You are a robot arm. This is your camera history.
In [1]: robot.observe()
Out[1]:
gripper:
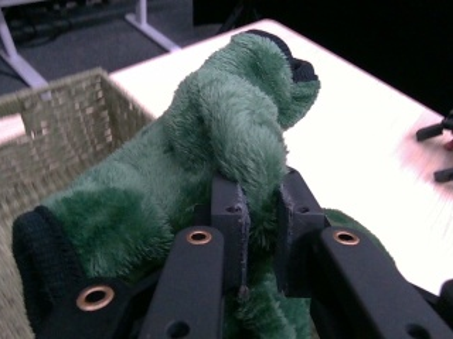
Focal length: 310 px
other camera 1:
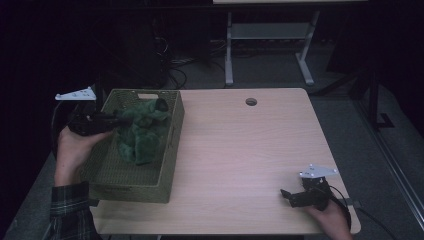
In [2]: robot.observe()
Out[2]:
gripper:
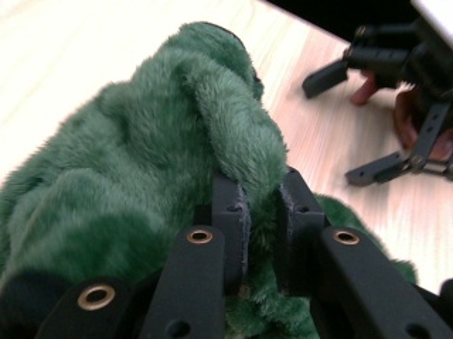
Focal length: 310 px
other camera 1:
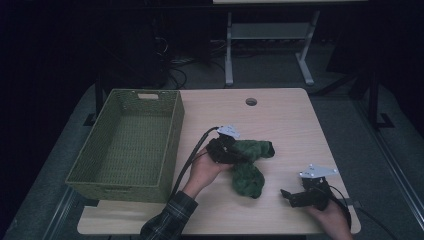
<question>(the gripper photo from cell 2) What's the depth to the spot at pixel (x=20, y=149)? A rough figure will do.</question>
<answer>~19 cm</answer>
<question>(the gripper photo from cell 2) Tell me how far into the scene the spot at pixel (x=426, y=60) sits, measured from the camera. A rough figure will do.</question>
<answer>~22 cm</answer>
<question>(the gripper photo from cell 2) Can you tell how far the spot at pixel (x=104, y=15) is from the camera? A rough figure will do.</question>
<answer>~28 cm</answer>
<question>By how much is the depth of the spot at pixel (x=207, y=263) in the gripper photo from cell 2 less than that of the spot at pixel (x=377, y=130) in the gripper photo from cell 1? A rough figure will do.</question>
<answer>48 cm</answer>
